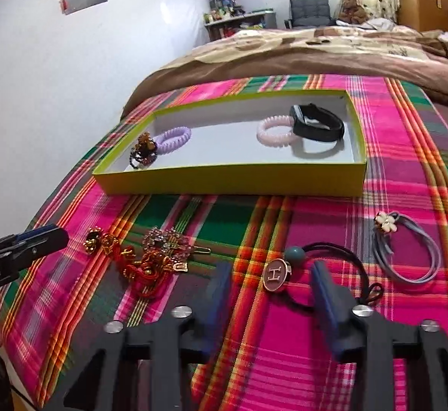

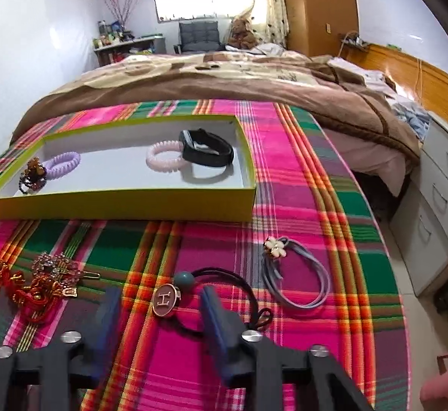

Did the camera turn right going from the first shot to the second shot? yes
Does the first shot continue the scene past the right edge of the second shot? no
